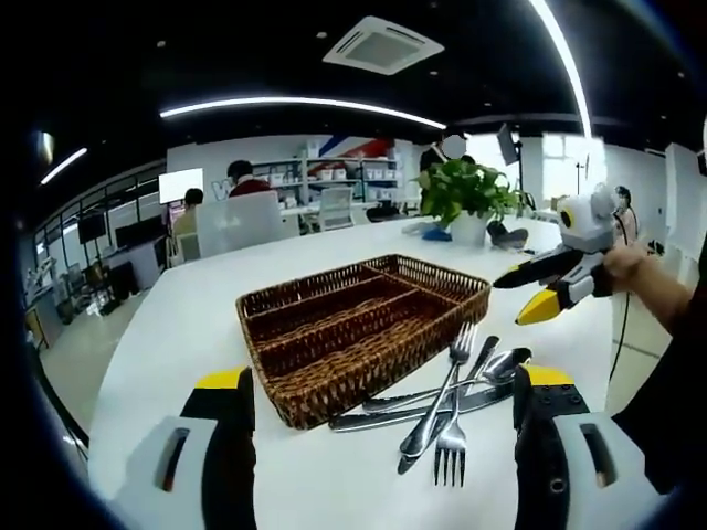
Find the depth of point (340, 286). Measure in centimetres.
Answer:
about 45.7 cm
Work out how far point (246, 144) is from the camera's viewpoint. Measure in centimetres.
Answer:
about 365.2 cm
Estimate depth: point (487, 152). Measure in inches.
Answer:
about 158.0 in
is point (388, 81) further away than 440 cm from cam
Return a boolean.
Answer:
false
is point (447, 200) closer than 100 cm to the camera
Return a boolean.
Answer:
true
